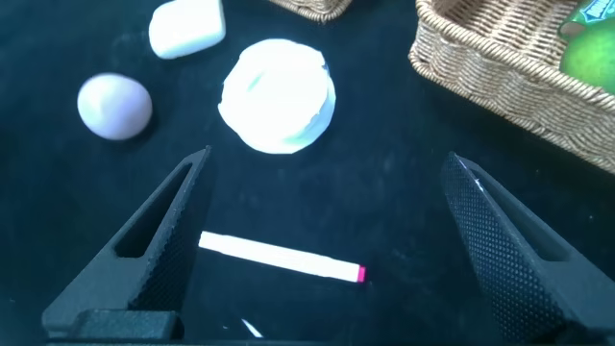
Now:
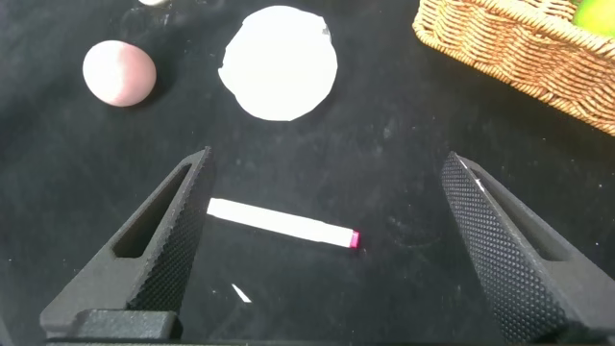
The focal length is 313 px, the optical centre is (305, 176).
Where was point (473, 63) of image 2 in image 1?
[468, 96]
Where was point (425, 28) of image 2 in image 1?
[421, 60]
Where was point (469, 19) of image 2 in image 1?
[465, 59]
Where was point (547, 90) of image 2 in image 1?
[539, 125]
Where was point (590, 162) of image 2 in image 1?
[581, 194]
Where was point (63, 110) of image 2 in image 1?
[56, 141]
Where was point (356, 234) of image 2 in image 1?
[362, 269]
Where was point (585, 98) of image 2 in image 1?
[576, 135]
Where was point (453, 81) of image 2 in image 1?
[449, 113]
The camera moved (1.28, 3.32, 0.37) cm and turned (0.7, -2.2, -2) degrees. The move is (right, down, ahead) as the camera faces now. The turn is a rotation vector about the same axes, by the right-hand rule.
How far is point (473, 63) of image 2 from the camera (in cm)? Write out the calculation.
Same point in image 1: (468, 96)
Lens distortion: small
Without the rotation = (468, 96) rotated by (-0.7, 2.2, 2) degrees = (486, 104)
Shift in y = 104 - 63 = 41 px
Pixels from centre = 104 - 176 = -72 px
Depth = (focal length · move down - pixels from centre · move ahead) / shift = (313 · 3.32 - (-72) · 0.37) / 41 = (1039.16 - (-26.64)) / 41 = 1065.8 / 41 = 26.0 cm
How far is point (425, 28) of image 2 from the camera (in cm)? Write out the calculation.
Same point in image 1: (421, 60)
Lens distortion: small
Without the rotation = (421, 60) rotated by (-0.7, 2.2, 2) degrees = (438, 67)
Shift in y = 67 - 28 = 39 px
Pixels from centre = 67 - 176 = -109 px
Depth = (focal length · move down - pixels from centre · move ahead) / shift = (313 · 3.32 - (-109) · 0.37) / 39 = (1039.16 - (-40.33)) / 39 = 1079.49 / 39 = 27.7 cm
